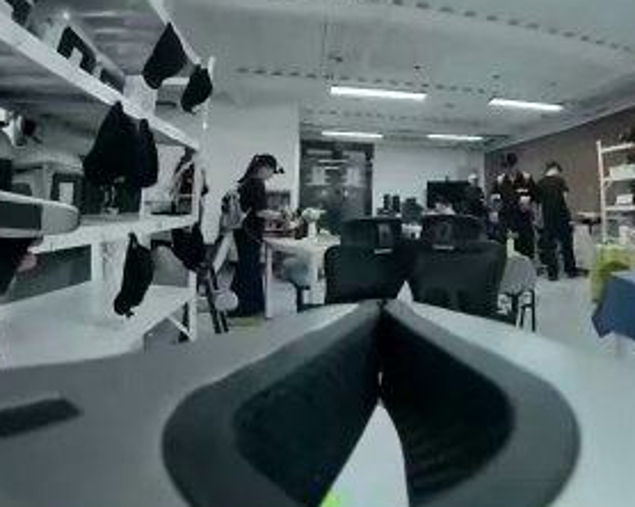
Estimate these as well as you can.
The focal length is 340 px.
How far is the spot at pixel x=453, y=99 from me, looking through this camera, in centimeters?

It's 430.1 centimeters away.

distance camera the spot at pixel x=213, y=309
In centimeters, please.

The depth is 229.5 centimeters.

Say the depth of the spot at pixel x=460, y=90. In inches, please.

166.7 inches from the camera.

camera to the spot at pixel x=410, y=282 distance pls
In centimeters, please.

Maybe 175.5 centimeters.

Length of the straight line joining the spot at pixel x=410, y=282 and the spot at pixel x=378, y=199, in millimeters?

~4038 millimeters

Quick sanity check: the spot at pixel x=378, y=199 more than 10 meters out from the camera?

No.

